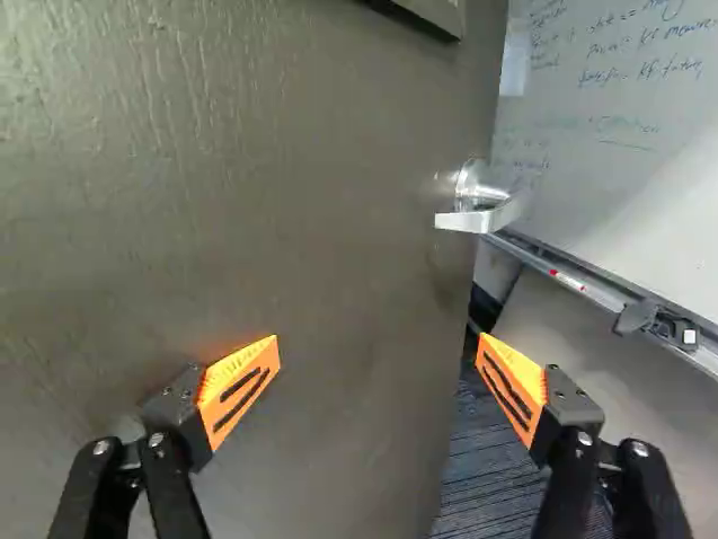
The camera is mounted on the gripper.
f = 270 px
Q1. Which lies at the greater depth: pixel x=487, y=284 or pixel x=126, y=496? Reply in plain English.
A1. Comparing how far pixel x=487, y=284 and pixel x=126, y=496 are from the camera, the farther is pixel x=487, y=284.

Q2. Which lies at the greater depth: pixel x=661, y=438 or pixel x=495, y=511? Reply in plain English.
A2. Comparing how far pixel x=661, y=438 and pixel x=495, y=511 are from the camera, the farther is pixel x=495, y=511.

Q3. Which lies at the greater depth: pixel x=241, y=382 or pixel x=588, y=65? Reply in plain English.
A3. Comparing how far pixel x=241, y=382 and pixel x=588, y=65 are from the camera, the farther is pixel x=588, y=65.

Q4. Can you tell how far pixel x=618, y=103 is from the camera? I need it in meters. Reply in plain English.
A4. The depth of pixel x=618, y=103 is 0.631 m.

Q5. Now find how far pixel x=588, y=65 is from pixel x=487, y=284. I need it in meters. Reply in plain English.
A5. The actual distance between pixel x=487, y=284 and pixel x=588, y=65 is close to 1.317 m.

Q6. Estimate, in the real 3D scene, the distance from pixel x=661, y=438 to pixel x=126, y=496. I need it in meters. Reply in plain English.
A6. Between pixel x=661, y=438 and pixel x=126, y=496, the distance is 1.092 m.

